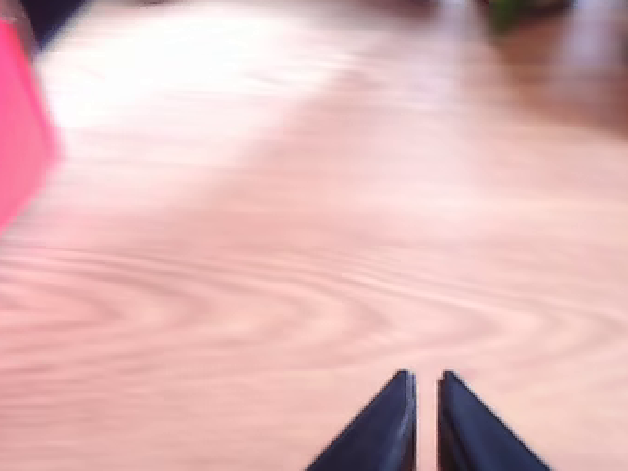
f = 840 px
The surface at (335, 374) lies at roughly 290mm from the camera.
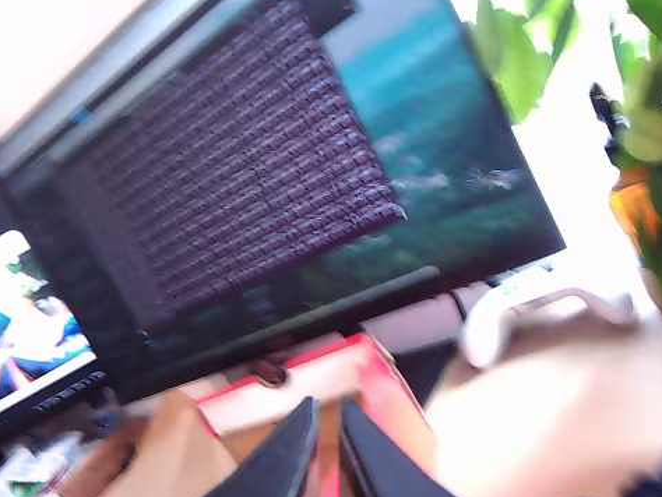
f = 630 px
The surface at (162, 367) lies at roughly 688mm from the camera.
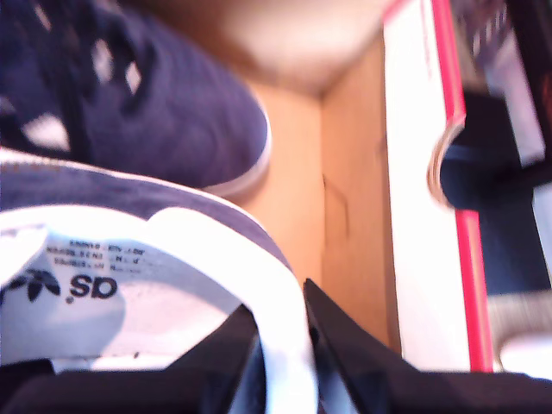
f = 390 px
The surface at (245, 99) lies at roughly 205mm from the camera.
